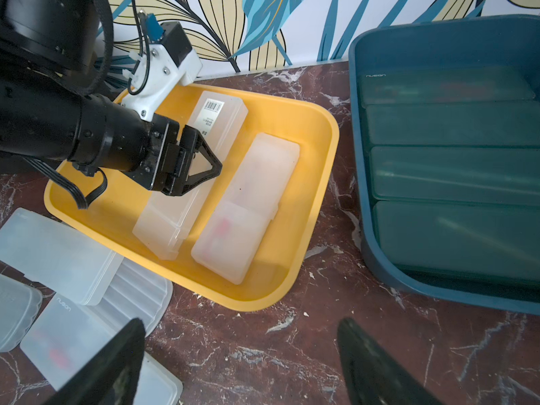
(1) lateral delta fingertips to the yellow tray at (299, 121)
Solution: 79 mm to the right, approximately.
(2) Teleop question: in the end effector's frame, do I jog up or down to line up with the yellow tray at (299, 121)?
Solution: Move up.
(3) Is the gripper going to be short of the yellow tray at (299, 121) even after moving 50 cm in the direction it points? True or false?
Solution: false
